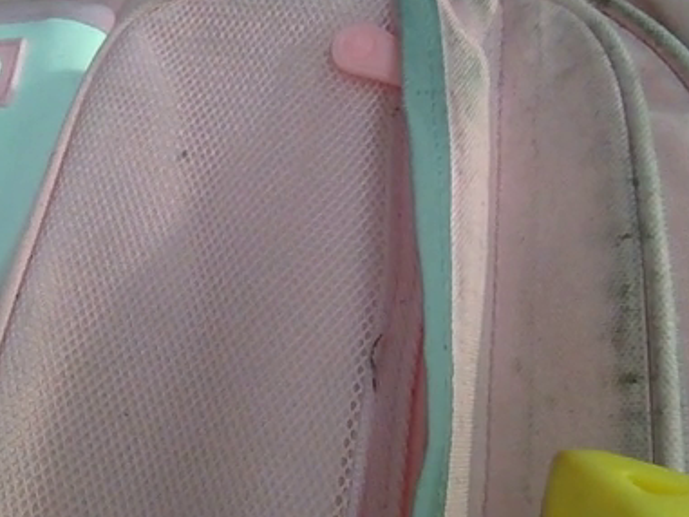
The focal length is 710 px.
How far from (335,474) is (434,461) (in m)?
0.021

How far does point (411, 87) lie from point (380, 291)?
4.8cm

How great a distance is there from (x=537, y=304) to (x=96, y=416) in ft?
0.323

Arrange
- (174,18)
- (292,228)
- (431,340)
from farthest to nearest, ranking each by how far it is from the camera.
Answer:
(174,18), (292,228), (431,340)

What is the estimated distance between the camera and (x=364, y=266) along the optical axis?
0.524 ft

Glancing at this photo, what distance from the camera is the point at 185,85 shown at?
188mm

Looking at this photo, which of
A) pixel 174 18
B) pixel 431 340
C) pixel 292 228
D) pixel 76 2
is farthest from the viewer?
pixel 76 2

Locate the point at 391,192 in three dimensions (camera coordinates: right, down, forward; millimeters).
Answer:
(10, -15, 164)

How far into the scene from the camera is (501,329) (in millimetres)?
153

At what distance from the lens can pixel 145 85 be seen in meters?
0.189

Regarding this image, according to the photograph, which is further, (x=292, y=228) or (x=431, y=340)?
(x=292, y=228)

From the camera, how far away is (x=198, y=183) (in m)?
0.178

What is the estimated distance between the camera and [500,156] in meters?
0.165

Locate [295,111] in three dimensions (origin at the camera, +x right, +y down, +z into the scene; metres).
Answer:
(-0.012, -0.037, 0.179)

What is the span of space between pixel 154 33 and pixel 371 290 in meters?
0.100

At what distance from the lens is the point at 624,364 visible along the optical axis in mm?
139

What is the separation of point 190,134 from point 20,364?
0.071 m

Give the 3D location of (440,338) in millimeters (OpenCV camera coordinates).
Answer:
(18, 15, 143)

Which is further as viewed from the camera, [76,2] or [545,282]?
[76,2]

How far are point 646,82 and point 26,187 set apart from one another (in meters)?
0.169

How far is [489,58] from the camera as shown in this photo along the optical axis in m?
0.172

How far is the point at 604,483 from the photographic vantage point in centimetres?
8.5

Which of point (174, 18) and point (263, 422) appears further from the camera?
point (174, 18)
